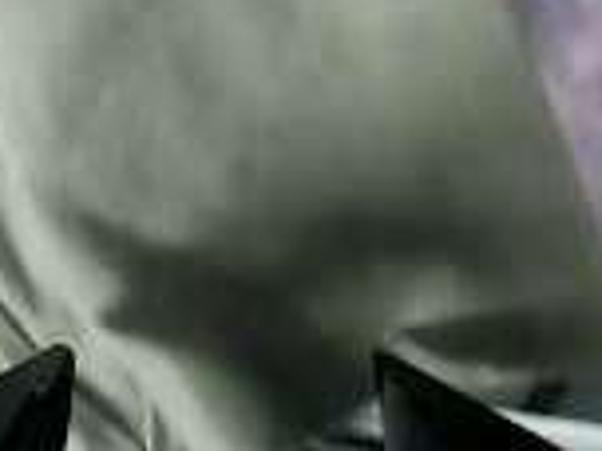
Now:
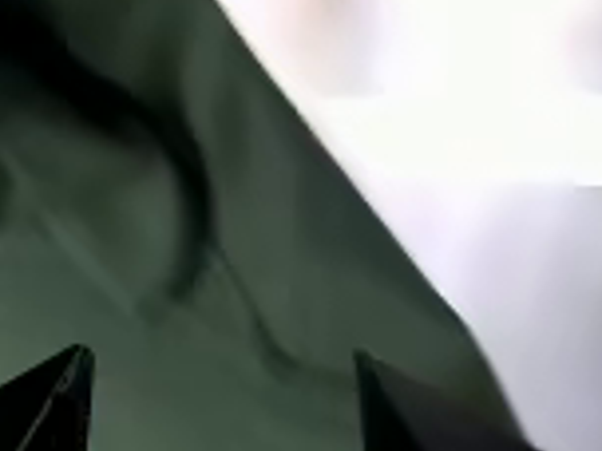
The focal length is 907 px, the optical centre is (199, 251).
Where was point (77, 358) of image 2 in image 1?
on the gripper
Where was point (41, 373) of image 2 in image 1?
on the gripper
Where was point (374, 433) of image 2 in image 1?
on the gripper
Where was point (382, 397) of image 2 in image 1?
on the gripper
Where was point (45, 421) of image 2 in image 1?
on the gripper
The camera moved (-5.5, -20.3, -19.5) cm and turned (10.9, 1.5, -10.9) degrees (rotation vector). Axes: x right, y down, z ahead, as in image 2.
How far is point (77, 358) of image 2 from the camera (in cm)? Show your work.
In image 1: it moves with the camera, so can't triangulate
Estimated depth ≈ 15.8 cm
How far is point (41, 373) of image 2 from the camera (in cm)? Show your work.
In image 1: it moves with the camera, so can't triangulate
Estimated depth ≈ 14.8 cm
